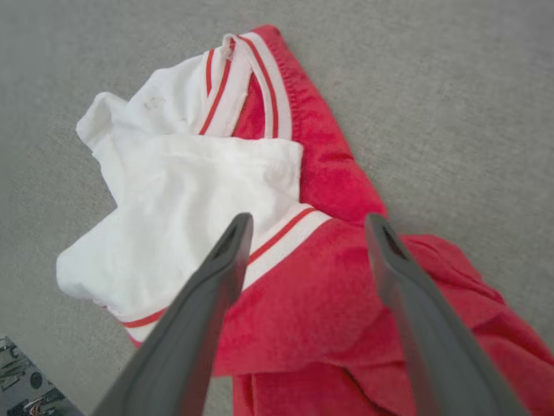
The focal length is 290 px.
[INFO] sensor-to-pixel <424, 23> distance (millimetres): 174
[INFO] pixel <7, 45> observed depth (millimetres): 277
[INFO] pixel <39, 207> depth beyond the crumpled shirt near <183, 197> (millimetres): 76
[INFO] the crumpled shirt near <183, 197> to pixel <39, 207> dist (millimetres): 155
